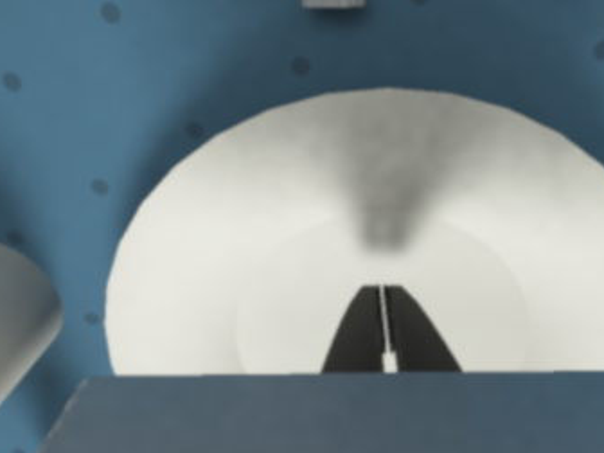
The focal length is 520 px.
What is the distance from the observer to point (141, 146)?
15.0 centimetres

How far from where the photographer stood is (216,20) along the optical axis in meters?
0.132

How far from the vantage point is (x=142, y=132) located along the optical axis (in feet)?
0.484

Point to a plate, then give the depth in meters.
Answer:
(387, 213), 0.146 meters

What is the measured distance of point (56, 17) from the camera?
137mm
